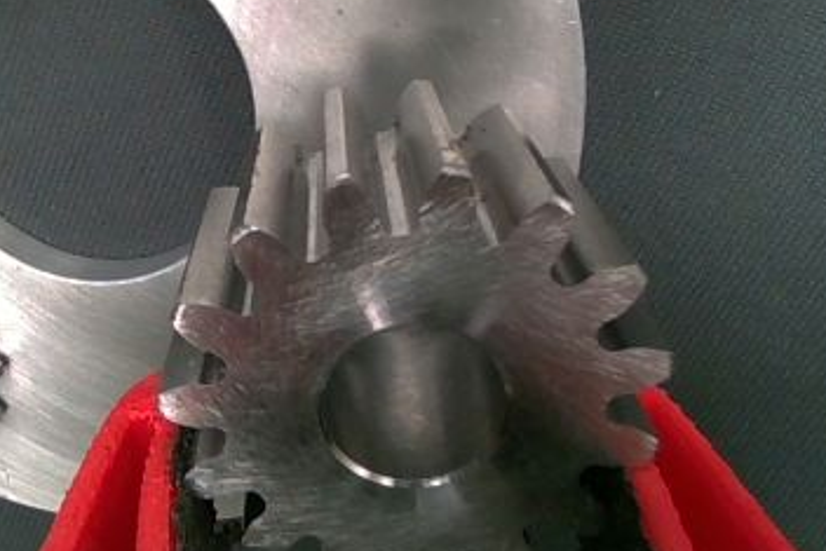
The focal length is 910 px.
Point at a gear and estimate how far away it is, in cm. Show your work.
Location: (409, 385)
Opposite edges: (247, 194), (563, 515)
Size in pixels = sqrt((563 - 247)**2 + (515 - 194)**2) = 450 px
True size ~ 3.8 cm
Distance = focal length * true size / size in pixels = 910 * 3.8 / 450 = 7.7 cm
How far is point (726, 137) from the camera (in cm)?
12.4
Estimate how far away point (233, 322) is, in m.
0.072
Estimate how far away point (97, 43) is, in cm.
13.1
